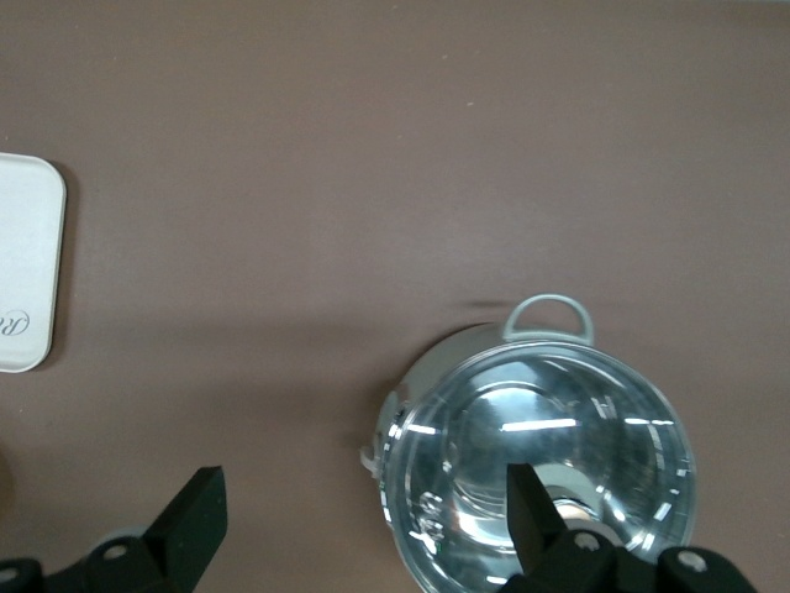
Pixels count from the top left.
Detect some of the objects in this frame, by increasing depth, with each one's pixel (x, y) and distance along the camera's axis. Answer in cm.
pot with glass lid: [614, 457]; 43.2 cm
white plastic tray: [32, 193]; 48.2 cm

